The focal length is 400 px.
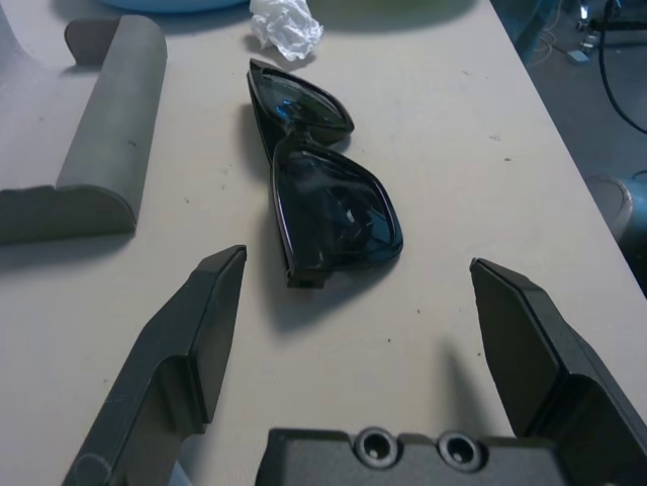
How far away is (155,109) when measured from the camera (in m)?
0.214

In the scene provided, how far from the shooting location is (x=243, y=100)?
0.234m

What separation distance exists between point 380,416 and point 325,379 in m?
0.020

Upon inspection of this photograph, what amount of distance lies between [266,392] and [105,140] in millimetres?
121

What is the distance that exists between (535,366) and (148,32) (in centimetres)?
25.8

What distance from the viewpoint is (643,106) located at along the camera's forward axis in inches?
53.05

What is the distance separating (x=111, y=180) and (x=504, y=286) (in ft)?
0.468

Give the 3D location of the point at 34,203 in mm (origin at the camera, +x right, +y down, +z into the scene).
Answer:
(-107, -16, 146)

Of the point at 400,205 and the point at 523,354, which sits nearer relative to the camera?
the point at 523,354

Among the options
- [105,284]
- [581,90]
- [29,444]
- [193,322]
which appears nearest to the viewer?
[193,322]

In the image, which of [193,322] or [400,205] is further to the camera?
[400,205]

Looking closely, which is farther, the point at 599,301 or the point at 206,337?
the point at 599,301

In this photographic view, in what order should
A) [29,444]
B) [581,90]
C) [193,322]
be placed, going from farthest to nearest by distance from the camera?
[581,90] → [29,444] → [193,322]

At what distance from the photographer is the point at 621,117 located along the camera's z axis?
4.267 feet

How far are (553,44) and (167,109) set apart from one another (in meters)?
1.872

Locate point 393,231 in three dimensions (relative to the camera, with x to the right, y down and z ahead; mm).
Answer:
(29, -6, 163)

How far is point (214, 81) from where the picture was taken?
0.811 ft

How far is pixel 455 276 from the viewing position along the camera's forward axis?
0.156m

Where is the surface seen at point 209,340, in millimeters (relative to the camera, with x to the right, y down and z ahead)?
(-26, 21, 90)

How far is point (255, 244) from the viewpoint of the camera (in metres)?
0.164

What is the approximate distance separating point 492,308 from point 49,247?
167 mm

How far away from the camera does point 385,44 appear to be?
28.9 cm

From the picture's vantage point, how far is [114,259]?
0.514 ft
